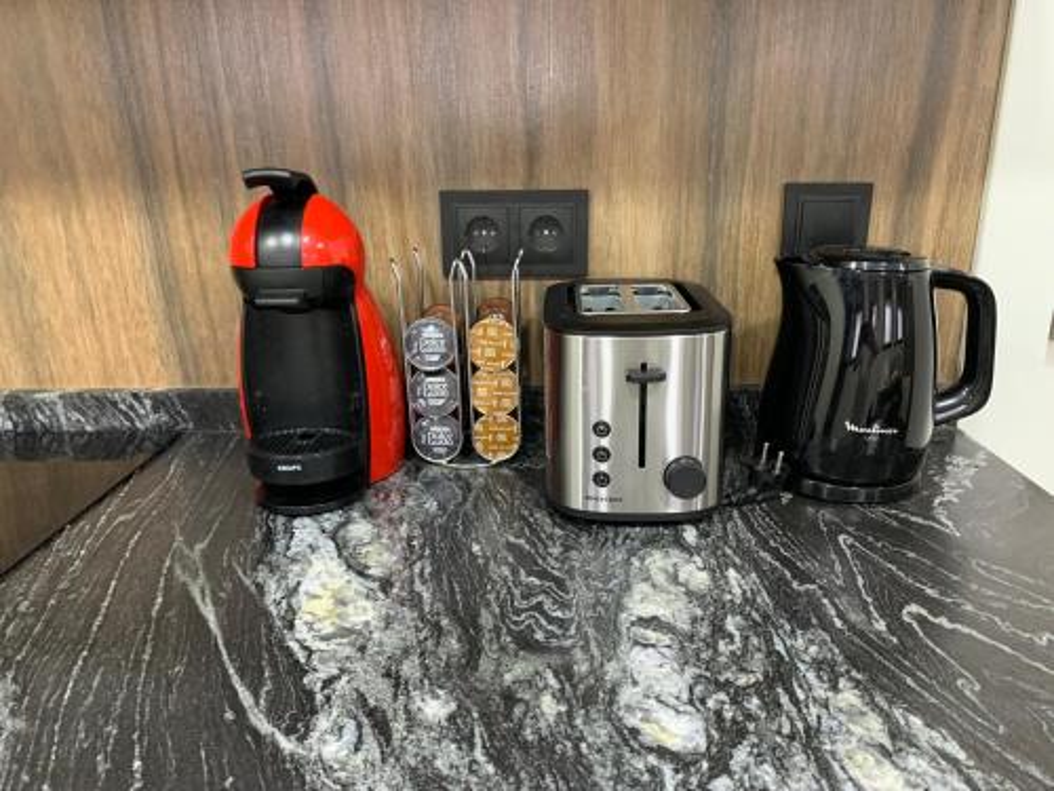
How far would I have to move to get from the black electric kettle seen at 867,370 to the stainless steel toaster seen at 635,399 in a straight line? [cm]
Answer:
21.6 cm
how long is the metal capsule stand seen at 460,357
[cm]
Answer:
21.9 cm
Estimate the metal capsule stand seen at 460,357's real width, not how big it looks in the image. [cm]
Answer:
12.4 cm
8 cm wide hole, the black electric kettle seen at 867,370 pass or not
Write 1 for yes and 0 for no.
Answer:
0
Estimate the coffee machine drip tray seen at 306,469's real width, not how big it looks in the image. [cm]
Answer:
10.7 cm
